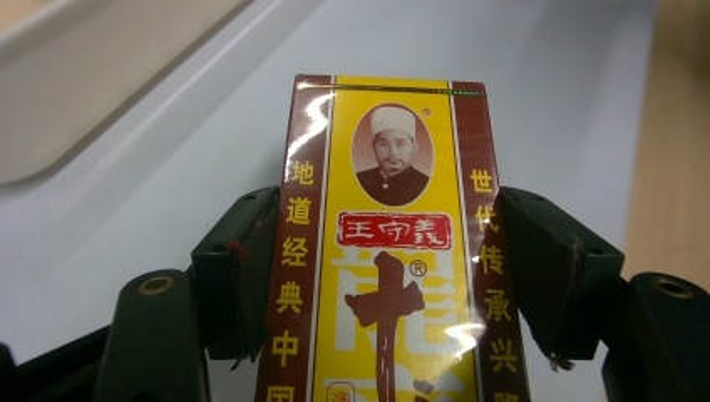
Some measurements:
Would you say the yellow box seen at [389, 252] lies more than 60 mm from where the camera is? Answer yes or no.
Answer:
yes
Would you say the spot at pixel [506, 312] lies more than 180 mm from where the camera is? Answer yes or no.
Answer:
no
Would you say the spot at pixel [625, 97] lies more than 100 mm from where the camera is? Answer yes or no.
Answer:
yes
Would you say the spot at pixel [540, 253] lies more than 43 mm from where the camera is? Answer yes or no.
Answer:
yes
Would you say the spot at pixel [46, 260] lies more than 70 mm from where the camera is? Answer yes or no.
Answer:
yes
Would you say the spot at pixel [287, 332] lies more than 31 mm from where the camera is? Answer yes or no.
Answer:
yes
